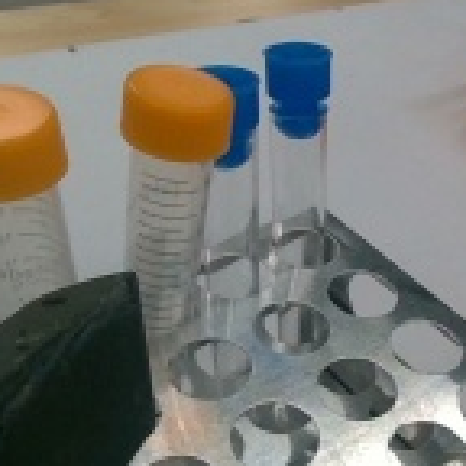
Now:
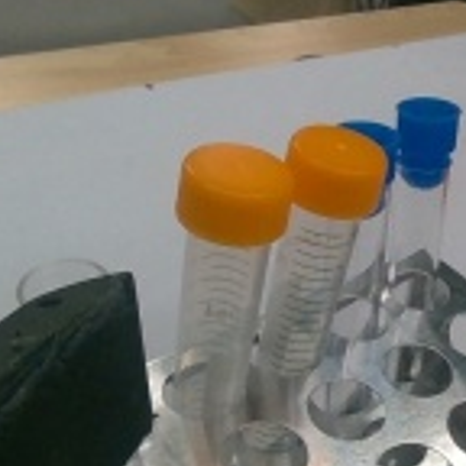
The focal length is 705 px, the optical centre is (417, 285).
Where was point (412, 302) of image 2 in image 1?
[306, 261]
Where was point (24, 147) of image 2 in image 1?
out of view
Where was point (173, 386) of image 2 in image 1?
hidden
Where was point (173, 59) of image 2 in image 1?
[104, 23]
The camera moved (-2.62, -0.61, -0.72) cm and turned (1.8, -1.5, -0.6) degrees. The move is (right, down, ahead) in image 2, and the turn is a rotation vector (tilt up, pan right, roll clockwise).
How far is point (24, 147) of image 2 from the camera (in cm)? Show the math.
Same point in image 1: out of view, so can't triangulate
Depth by eye ≈ 34.4 cm
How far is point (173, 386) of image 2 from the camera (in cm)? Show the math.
Same point in image 1: hidden, so can't triangulate
Depth by eye ≈ 15.4 cm
